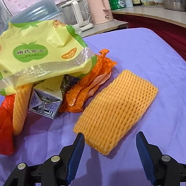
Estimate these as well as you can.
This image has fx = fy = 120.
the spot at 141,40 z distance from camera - 13 inches
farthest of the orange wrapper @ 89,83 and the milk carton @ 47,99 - The orange wrapper
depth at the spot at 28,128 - 8 inches
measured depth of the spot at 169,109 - 6 inches
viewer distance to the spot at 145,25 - 23 inches
